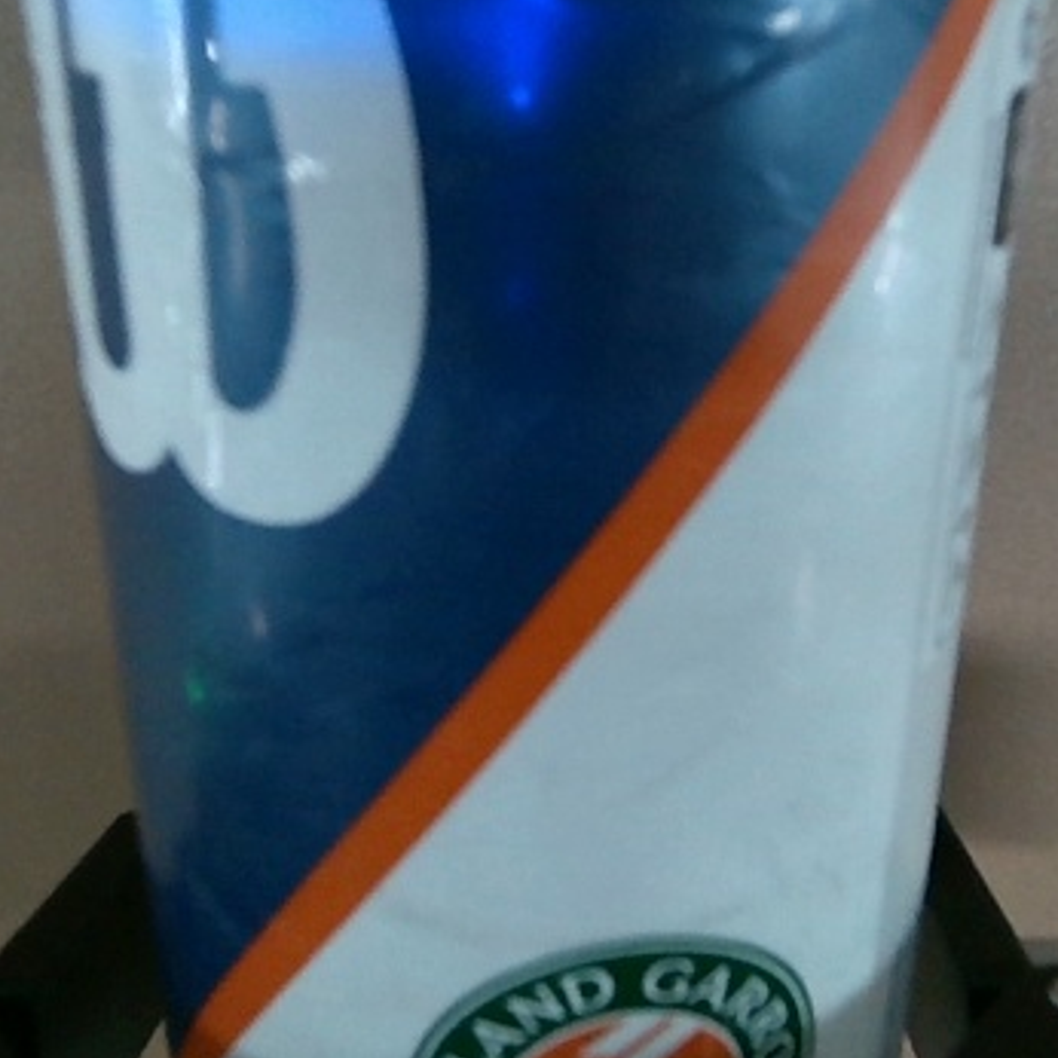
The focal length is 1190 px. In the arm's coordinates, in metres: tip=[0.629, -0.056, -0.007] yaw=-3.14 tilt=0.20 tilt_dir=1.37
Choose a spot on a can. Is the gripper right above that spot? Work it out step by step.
Can: pixel (548, 426)
Spot straight below the gripper: (534, 826)
Gap right in the picture ≈ 0.009 m
Gap up in the picture ≈ 0.081 m
Picture right, in the arm's axes = (cos(yaw), sin(yaw)) = (cos(-3.14), sin(-3.14)) = (-1.000, -0.002)
Picture up, in the arm's axes = (-sin(yaw), cos(yaw)) = (0.002, -1.000)
Move = gap right × picture right + gap up × picture up = 0.009 × (-1.000, -0.002) + 0.081 × (0.002, -1.000) = (-0.009, -0.081) m
Target = tip + move = (0.629, -0.056) + (-0.009, -0.081) = (0.620, -0.137) m
Distance to move = √((-0.009)² + (-0.081)²) = 0.081 m
Lined up (within 0.02 m)? 0.081 ≥ 0.02, so no
